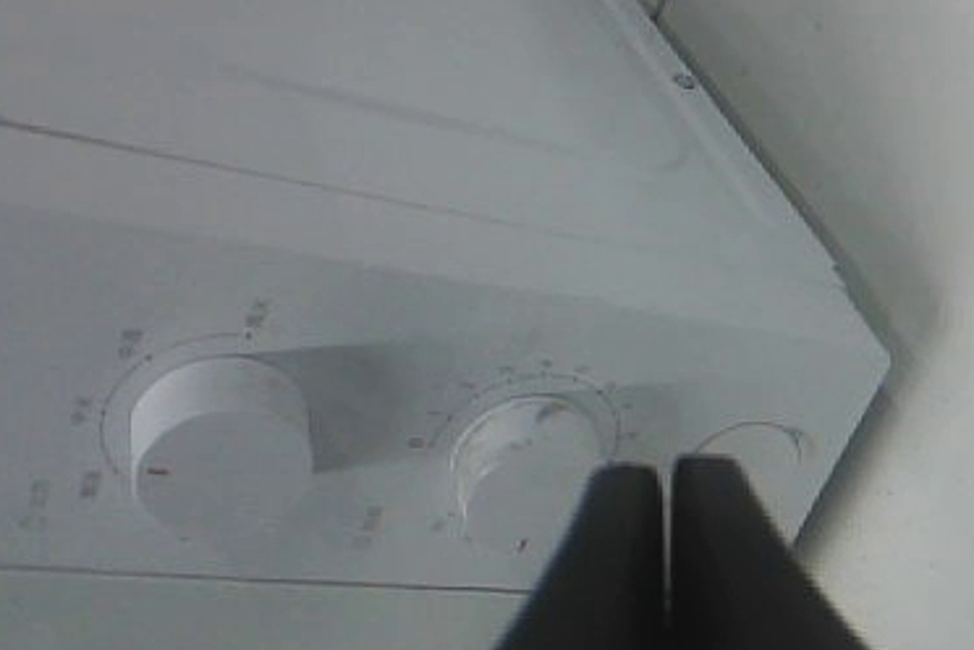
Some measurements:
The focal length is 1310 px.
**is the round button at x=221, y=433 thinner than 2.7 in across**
yes

